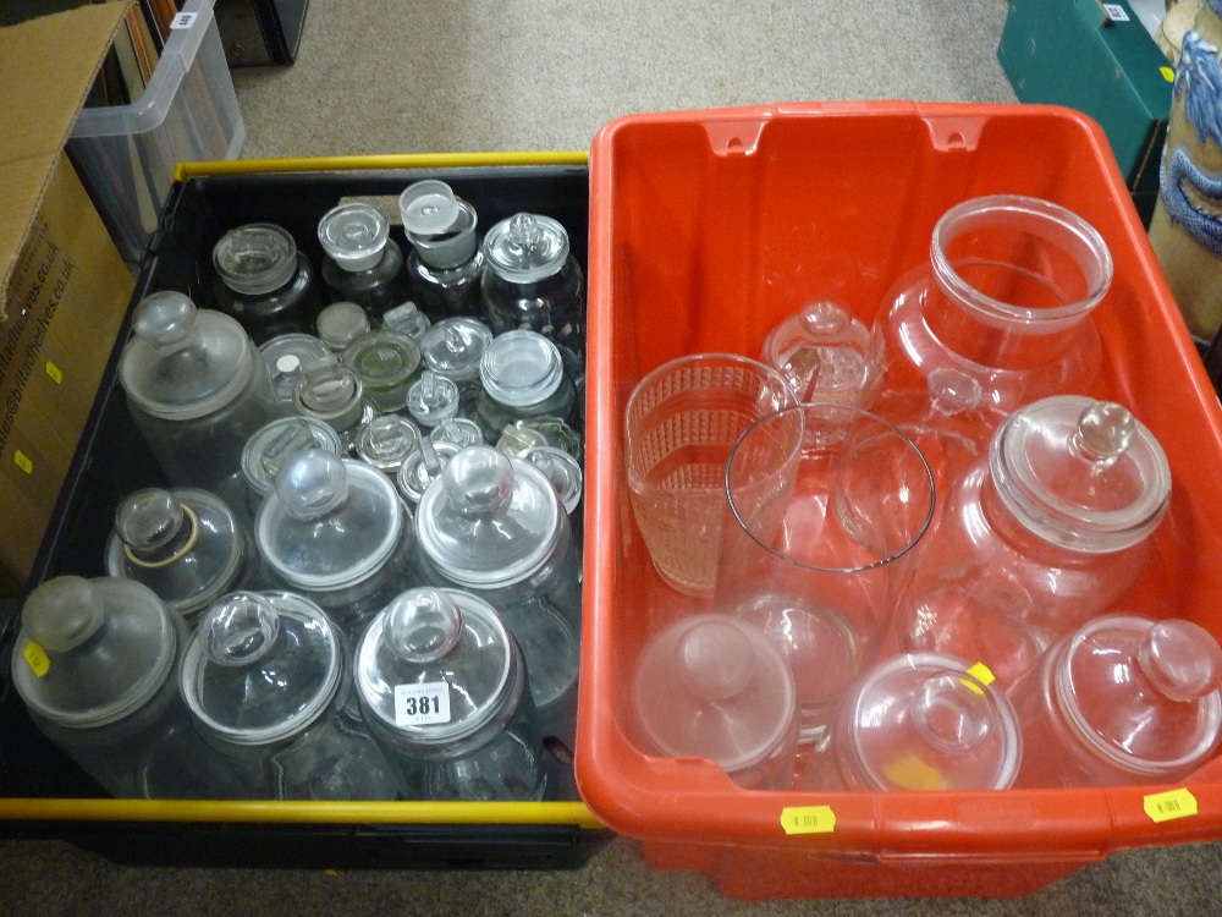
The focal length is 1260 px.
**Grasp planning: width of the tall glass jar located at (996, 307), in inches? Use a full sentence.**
Measured across, the tall glass jar located at (996, 307) comes to 6 in.

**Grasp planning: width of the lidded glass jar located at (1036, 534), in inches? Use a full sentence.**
Measured across, the lidded glass jar located at (1036, 534) comes to 5 in.

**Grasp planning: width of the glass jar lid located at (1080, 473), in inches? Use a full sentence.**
Measured across, the glass jar lid located at (1080, 473) comes to 5 in.

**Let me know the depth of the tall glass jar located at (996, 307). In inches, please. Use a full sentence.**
In camera coordinates, the tall glass jar located at (996, 307) has a depth of 33 in.

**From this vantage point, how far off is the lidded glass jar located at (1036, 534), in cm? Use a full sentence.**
The camera sees the lidded glass jar located at (1036, 534) at a depth of 79 cm.

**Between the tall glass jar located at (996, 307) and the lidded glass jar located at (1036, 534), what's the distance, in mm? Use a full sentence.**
The tall glass jar located at (996, 307) and the lidded glass jar located at (1036, 534) are 158 mm apart.

